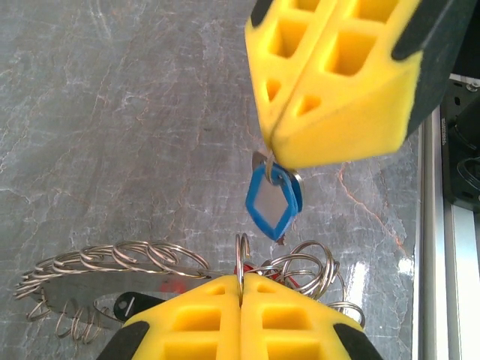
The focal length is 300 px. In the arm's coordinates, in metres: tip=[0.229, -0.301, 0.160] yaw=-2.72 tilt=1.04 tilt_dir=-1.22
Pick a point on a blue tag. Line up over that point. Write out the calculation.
Blue tag: at (273, 201)
Going straight down, the gripper lands at: (219, 338)
Error right in the image: about 0.011 m
Error up in the image: about 0.027 m
Image right, in the arm's axes = (cos(yaw), sin(yaw)) = (cos(-2.72), sin(-2.72)) = (-0.912, -0.409)
Image up, in the arm's axes = (-sin(yaw), cos(yaw)) = (0.409, -0.912)
Move = error right * image right + error up * image up = 0.011 * (-0.912, -0.409) + 0.027 * (0.409, -0.912) = (0.001, -0.029) m
Target = tip + move = (0.229, -0.301) + (0.001, -0.029) = (0.230, -0.330) m
Distance to move = sqrt(0.001^2 + (-0.029)^2) = 0.029 m
Already lined up (within 0.02 m)? 0.029 >= 0.02, so no
